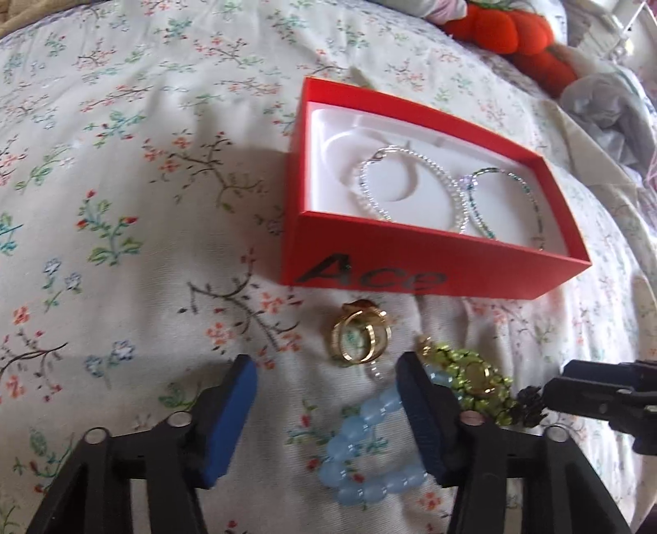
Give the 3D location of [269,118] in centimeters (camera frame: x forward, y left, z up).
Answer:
(18.8, 4.2, 11.0)

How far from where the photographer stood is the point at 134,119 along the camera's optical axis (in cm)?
15.5

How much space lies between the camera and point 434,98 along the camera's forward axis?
320 mm

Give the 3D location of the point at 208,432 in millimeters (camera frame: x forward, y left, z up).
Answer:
(68, 32, -41)

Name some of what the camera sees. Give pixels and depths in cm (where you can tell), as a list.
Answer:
- red box [410, 269]: 13.3 cm
- blue bead bracelet [361, 452]
- clear beaded bracelet [410, 185]
- orange plush [505, 29]
- green beaded bracelet [509, 201]

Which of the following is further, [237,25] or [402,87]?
[402,87]

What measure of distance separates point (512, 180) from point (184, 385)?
221 mm

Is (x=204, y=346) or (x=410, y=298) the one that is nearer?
(x=204, y=346)

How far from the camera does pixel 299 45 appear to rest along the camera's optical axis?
0.865ft

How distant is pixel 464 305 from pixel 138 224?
18.4 cm

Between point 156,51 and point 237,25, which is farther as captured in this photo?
point 237,25

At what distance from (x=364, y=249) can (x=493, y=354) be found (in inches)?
4.17

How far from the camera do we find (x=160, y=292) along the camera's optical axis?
0.382 feet

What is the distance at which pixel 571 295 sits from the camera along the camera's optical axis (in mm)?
201

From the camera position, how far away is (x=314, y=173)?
12.8 centimetres

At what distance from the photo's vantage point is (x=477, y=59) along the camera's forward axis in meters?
0.390

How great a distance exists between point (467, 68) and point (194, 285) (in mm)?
474

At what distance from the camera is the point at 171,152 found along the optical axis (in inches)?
5.96
